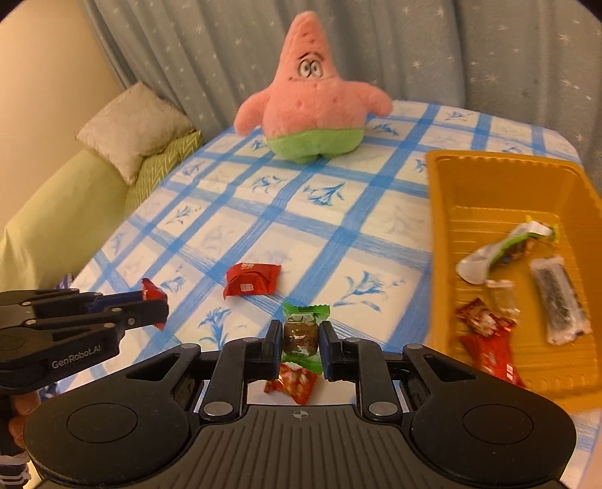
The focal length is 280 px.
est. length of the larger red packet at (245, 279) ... 56mm
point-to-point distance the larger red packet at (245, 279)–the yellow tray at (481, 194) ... 291mm
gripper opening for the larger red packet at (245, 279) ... 35mm
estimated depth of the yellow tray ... 275mm
